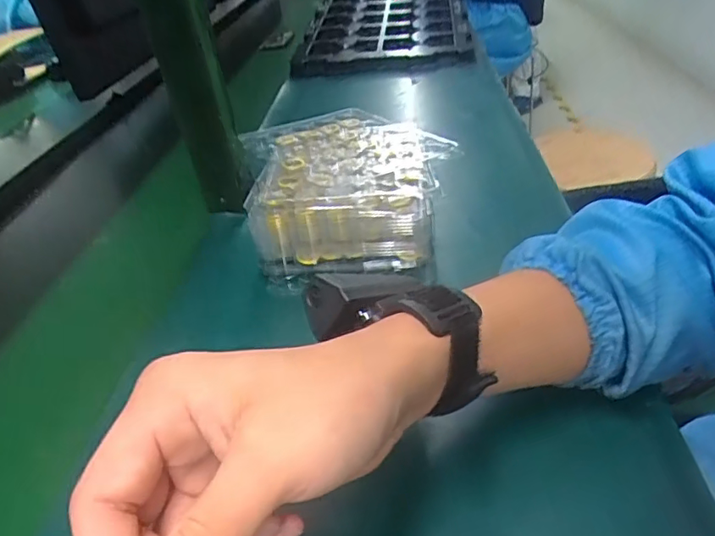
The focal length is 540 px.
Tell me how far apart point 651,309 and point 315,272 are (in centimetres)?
25.6

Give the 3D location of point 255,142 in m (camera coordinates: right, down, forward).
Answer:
(-0.099, -0.122, 0.526)

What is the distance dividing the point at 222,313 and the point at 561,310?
0.34 m

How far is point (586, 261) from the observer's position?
301 mm

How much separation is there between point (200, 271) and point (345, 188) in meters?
0.18

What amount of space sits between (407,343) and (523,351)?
8.4 cm

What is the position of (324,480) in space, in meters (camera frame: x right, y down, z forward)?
(-0.012, 0.075, 0.192)

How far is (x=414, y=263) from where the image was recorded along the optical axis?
17.83 inches

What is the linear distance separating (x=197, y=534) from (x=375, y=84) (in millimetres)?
912

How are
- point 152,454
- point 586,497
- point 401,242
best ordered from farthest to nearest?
point 401,242 → point 586,497 → point 152,454

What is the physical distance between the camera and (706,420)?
0.48 metres

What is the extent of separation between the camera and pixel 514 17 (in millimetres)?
2005

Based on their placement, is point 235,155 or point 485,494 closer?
point 485,494

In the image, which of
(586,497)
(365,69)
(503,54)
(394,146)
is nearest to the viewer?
(586,497)

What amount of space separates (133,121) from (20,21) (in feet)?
3.14

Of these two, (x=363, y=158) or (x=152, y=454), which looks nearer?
(x=152, y=454)

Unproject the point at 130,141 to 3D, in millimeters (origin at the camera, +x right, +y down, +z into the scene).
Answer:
(-414, -230, 985)

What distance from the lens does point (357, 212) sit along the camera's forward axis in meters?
0.43

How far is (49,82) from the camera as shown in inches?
46.65

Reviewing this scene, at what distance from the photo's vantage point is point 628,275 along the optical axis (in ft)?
0.99

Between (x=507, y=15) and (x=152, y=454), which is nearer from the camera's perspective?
(x=152, y=454)

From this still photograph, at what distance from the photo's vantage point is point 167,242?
0.52 metres

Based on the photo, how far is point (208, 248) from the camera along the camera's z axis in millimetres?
538
